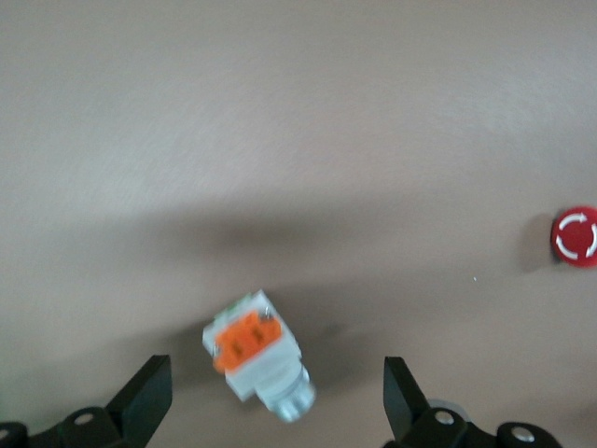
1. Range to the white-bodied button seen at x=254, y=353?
18.4 cm
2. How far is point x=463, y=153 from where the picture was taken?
22.2 cm
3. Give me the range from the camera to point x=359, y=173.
21.0 cm
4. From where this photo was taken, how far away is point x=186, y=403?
20.3 cm
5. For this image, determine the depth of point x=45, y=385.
18.6 cm
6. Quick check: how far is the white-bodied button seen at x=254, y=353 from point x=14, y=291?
12.3 cm
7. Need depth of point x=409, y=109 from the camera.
21.2 cm
